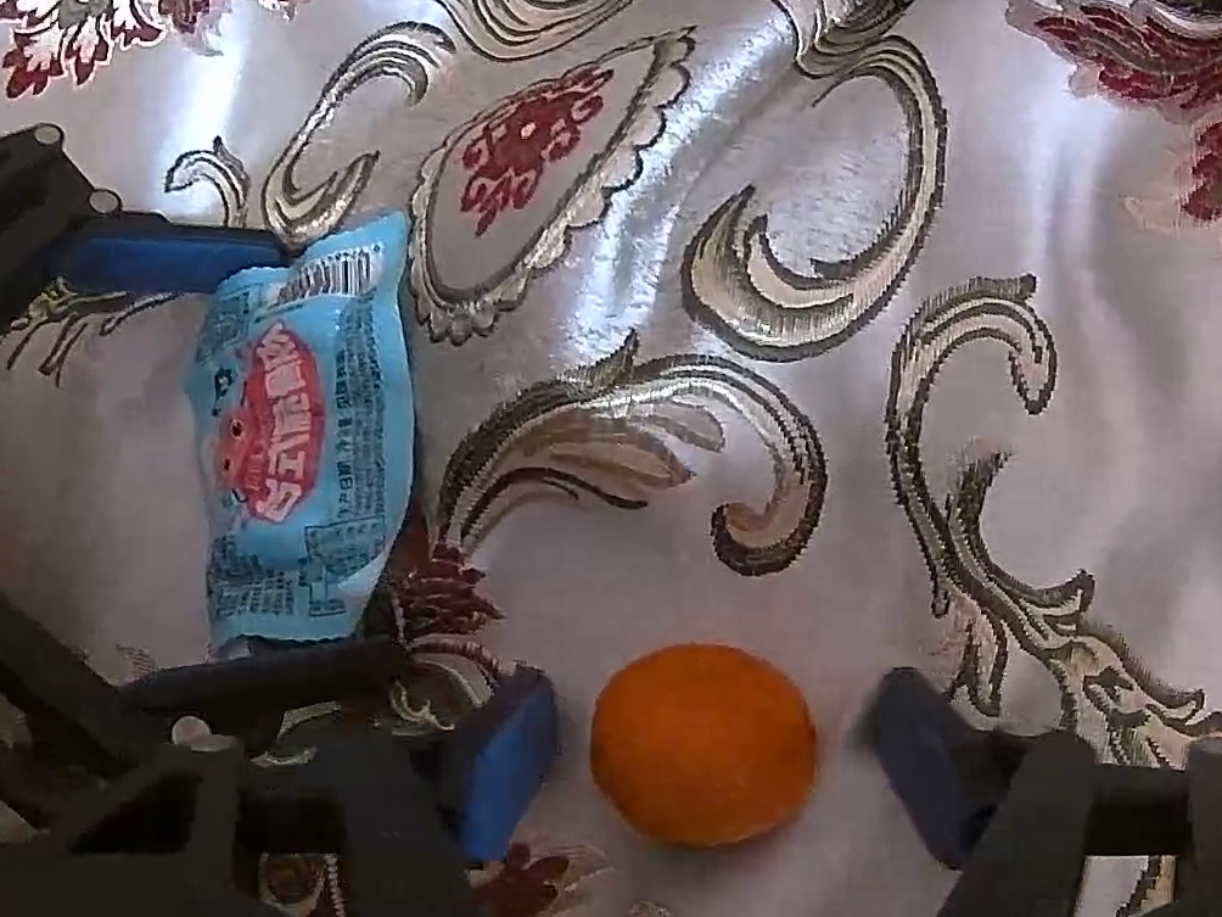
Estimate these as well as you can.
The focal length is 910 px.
direction to move the orange located at (700, 741) to reach the floral cloth located at (1058, 334), left or right: right
In image terms, the vertical direction the blue packet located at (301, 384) must move to reach the orange located at (700, 741) is down.
The move from the floral cloth located at (1058, 334) to the blue packet located at (301, 384) in camera left/right, up/down and forward/back is 14.9 centimeters to the left, 0.6 centimeters down and 2.4 centimeters forward.
